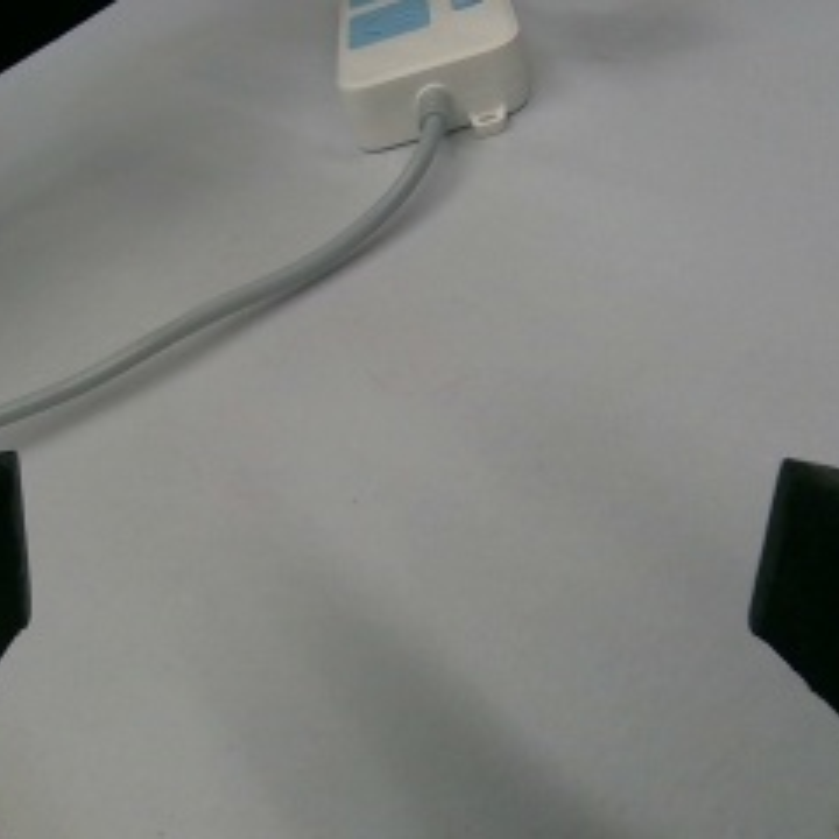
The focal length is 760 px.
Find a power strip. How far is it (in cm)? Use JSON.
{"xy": [417, 43], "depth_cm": 28.8}
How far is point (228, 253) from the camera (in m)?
0.29
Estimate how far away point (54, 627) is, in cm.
20.8
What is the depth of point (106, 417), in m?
0.26
